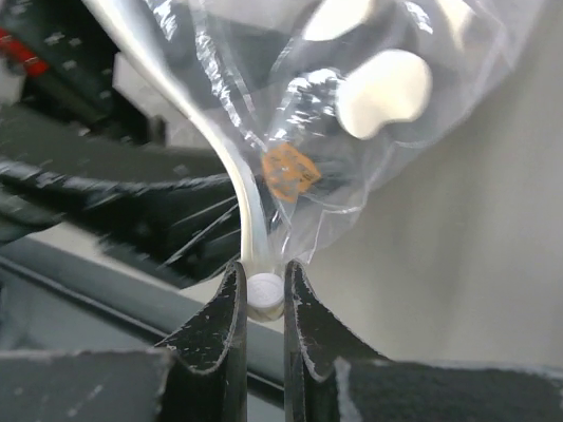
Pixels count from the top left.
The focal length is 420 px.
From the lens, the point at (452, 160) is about 19 centimeters away.
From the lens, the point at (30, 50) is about 14 centimeters away.
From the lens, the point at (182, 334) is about 9 centimeters away.
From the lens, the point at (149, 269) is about 16 centimeters away.
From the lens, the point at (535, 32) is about 17 centimeters away.
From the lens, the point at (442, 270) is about 19 centimeters away.
